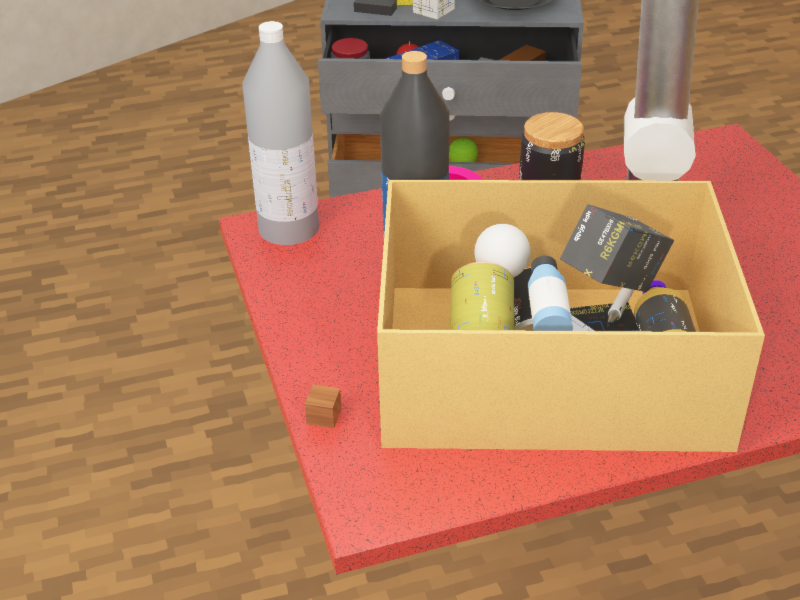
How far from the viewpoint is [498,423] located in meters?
1.25

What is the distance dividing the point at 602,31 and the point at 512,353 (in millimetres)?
3225

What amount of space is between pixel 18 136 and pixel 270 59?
2.42m

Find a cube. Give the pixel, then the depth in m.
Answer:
(323, 406), 1.282 m

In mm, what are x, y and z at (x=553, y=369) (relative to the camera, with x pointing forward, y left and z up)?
(1195, -163, -74)

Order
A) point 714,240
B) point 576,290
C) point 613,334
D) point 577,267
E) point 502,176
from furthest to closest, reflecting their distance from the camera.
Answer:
point 502,176 → point 576,290 → point 714,240 → point 577,267 → point 613,334

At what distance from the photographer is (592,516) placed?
7.622ft

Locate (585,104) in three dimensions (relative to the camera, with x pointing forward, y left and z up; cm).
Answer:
(372.2, -61.5, 64.8)

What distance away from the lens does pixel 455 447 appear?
4.171ft

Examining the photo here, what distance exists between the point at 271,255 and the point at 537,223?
384 millimetres

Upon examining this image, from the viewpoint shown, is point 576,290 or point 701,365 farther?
point 576,290

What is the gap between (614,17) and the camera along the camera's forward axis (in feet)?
13.98

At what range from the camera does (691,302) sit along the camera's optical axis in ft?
4.83

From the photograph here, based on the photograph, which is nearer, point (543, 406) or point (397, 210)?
point (543, 406)

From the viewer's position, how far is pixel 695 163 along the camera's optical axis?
1.75m

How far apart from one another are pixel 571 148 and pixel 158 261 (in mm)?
1754

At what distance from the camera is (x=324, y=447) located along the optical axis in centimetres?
127.7

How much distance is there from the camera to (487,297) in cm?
127.1
